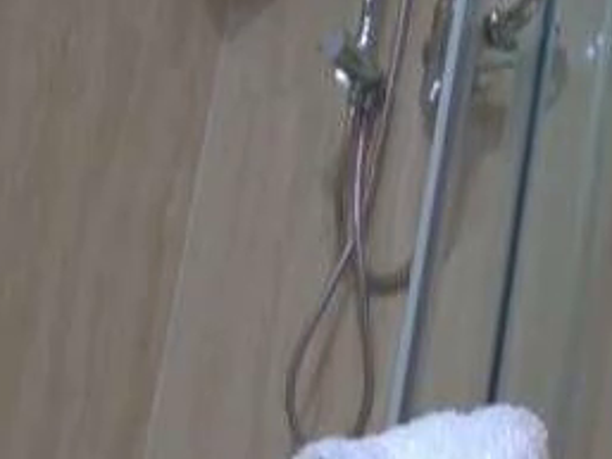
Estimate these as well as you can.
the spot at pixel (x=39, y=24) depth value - 114.6 centimeters
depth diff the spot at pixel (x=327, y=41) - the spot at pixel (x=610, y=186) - 36.6 centimeters
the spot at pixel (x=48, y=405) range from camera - 116.4 centimeters
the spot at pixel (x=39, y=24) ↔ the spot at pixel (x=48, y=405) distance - 39.8 centimeters
